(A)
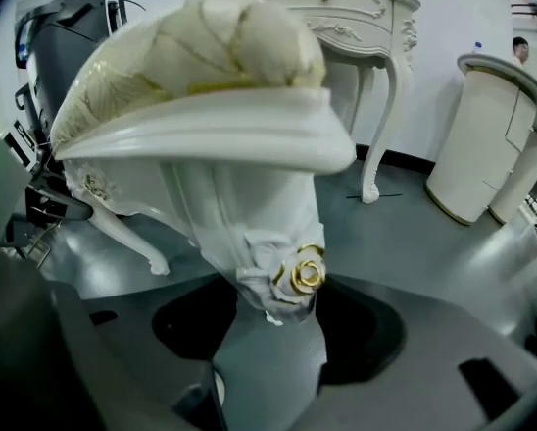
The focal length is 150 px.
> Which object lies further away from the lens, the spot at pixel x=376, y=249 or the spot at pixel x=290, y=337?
spot at pixel x=376, y=249
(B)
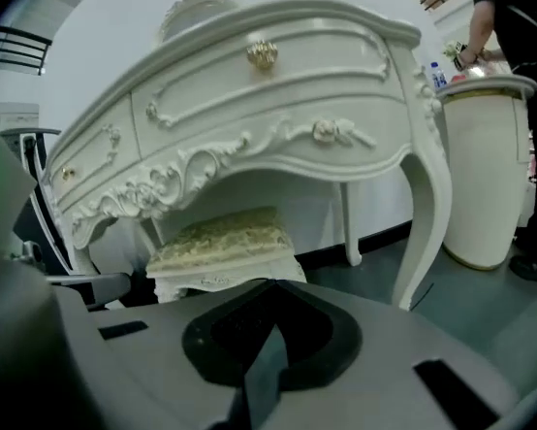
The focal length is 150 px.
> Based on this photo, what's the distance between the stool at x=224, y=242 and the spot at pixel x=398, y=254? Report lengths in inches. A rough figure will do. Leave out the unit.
33
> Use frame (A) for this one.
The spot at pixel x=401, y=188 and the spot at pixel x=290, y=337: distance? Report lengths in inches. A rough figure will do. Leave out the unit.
32
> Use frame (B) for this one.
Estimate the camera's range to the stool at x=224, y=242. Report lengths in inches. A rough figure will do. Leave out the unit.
11
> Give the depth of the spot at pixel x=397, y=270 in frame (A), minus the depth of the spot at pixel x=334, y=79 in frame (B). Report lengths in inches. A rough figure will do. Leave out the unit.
10
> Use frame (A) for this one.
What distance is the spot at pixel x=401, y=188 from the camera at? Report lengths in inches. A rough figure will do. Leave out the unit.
24
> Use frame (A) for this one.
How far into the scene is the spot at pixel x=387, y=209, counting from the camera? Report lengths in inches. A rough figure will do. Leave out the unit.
20
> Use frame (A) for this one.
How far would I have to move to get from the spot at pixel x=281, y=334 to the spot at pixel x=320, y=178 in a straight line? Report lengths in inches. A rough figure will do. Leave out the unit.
24
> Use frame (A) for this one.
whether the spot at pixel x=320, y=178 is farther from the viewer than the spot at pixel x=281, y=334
Yes.
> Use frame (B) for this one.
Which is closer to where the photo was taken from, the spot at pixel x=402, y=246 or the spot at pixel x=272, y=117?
spot at pixel x=272, y=117
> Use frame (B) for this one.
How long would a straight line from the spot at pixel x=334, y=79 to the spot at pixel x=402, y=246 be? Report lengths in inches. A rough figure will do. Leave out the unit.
35
